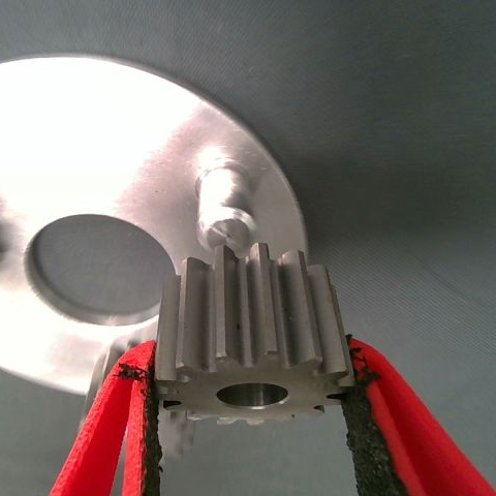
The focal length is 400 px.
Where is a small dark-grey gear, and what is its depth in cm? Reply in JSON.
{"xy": [253, 350], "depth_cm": 7.4}
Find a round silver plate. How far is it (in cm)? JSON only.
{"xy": [47, 140], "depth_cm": 10.7}
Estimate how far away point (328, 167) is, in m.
0.118
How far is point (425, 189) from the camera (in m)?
0.123
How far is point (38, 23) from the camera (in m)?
0.096
